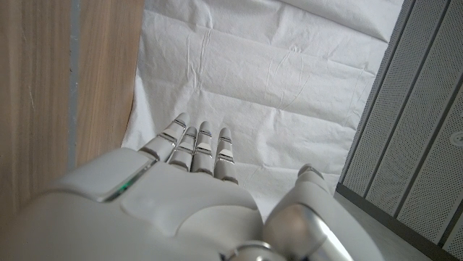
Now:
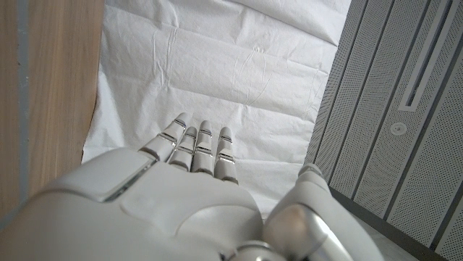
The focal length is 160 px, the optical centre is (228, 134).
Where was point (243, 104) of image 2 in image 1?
[276, 108]
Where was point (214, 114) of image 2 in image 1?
[245, 119]
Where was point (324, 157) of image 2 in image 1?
[361, 167]
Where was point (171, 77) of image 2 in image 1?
[204, 81]
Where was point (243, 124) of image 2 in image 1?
[275, 129]
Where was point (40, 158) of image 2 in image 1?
[84, 161]
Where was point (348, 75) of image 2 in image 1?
[392, 76]
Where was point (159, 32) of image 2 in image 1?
[193, 35]
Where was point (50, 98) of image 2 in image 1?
[94, 103]
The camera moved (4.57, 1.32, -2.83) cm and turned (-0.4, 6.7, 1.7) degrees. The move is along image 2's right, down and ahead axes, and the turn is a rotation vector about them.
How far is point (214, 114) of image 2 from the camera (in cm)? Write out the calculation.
In image 1: (245, 119)
Lens distortion: small
Corrected for the turn = (245, 119) rotated by (0.4, -6.7, -1.7) degrees = (226, 118)
Parallax in x = 226 - 214 = 12 px
Pixels from centre = 226 - 228 = -2 px
Depth = (focal length × move right - pixels from centre × move ahead) / parallax = (160 × 4.57 - (-2) × (-2.83)) / 12 = (731.2 - 5.66) / 12 = 725.54 / 12 = 60.5 cm
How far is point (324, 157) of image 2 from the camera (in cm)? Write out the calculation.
In image 1: (361, 167)
Lens distortion: small
Corrected for the turn = (361, 167) rotated by (0.4, -6.7, -1.7) degrees = (333, 160)
Parallax in x = 333 - 324 = 9 px, too small to triangulate
Depth ≈ 140.6 cm
